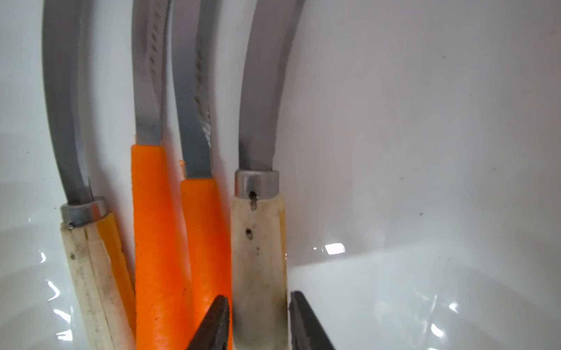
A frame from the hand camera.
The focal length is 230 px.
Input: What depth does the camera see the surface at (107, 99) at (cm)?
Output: 9.5 cm
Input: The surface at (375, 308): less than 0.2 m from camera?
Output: yes
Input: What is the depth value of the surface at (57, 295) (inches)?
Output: 4.7 in
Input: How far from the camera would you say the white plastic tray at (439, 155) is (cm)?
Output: 9.5 cm
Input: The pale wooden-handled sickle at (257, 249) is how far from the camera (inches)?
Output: 3.0 in
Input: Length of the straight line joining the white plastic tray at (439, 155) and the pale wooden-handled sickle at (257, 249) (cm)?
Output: 7.7 cm
